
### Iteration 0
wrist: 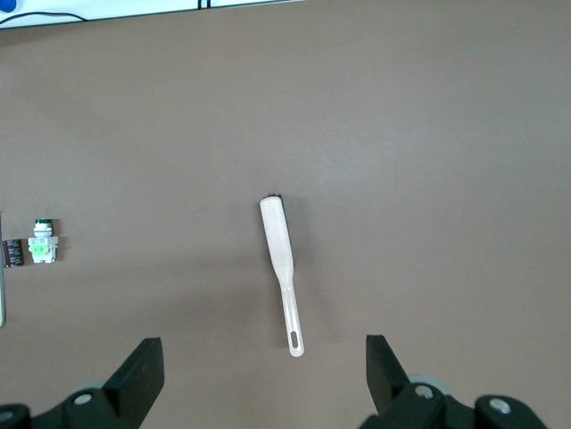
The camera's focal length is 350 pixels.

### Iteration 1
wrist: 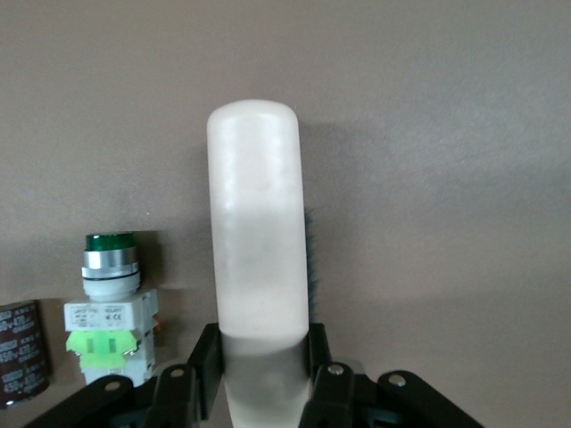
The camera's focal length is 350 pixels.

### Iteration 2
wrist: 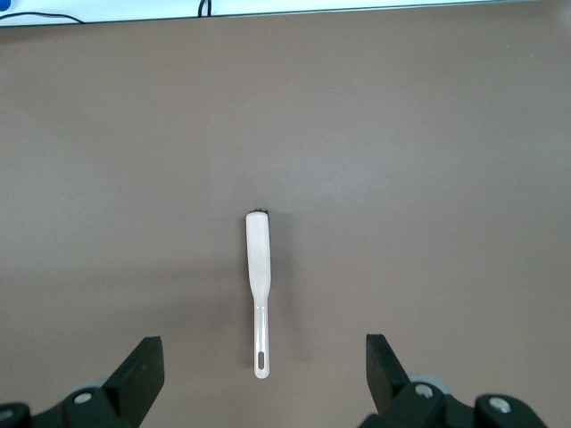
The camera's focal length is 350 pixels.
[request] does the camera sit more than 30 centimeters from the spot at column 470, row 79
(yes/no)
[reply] Yes
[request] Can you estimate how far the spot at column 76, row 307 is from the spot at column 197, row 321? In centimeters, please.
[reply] Around 22.9 centimeters
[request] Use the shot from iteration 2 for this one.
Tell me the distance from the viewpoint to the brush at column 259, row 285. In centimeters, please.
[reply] Around 60.0 centimeters
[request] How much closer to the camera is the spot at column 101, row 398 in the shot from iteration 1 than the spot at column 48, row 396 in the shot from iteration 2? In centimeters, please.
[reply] 54.2 centimeters
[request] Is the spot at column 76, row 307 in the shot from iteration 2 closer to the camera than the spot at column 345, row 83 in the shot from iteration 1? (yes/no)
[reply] No
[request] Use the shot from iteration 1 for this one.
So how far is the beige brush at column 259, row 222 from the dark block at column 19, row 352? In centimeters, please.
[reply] Around 16.4 centimeters
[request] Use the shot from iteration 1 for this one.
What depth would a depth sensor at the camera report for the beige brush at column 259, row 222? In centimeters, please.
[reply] Around 13.7 centimeters
